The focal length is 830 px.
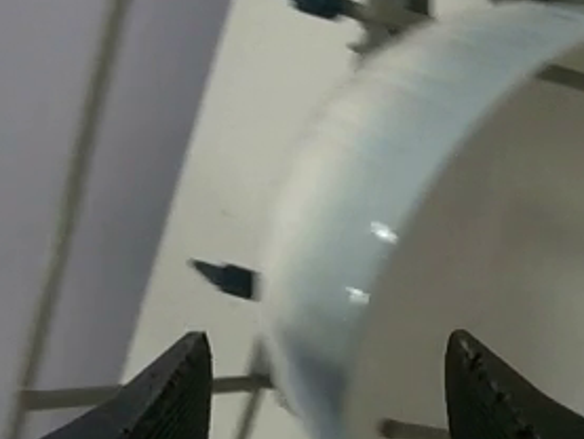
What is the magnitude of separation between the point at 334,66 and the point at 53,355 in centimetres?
30.1

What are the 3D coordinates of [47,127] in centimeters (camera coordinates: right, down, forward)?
(-13.8, -5.2, 48.0)

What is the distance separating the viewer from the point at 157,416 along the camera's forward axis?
0.11 metres

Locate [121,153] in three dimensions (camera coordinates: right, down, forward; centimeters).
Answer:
(-10.3, -4.0, 51.0)

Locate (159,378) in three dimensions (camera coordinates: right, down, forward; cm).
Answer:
(-1.9, 2.3, 12.1)

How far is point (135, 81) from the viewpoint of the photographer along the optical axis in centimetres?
49.4

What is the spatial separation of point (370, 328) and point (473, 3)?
0.648 ft

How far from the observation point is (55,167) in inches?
19.46

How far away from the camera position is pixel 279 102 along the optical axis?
0.40 metres

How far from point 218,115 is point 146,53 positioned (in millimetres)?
76

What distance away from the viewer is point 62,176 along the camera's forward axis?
1.632 feet

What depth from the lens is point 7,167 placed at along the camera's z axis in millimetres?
478

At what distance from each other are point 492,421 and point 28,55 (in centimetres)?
40.6

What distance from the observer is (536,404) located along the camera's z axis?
0.11 meters

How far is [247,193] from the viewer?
16.47 inches

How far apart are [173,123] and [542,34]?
1.258 ft

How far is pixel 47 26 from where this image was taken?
0.46 metres

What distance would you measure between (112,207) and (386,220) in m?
0.40
